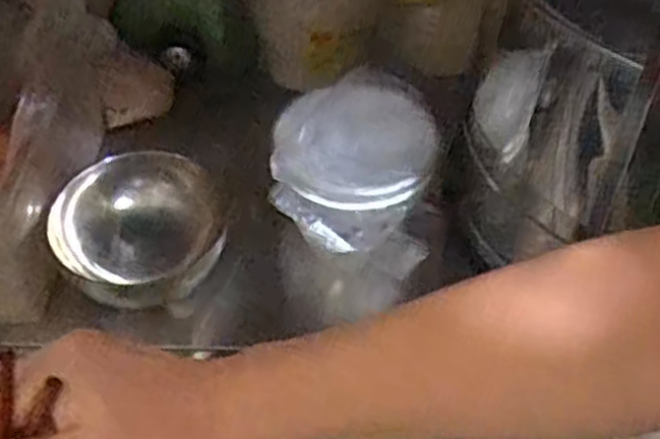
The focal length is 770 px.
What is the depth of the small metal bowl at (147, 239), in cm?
68.6
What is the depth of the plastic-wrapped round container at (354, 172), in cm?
72.4
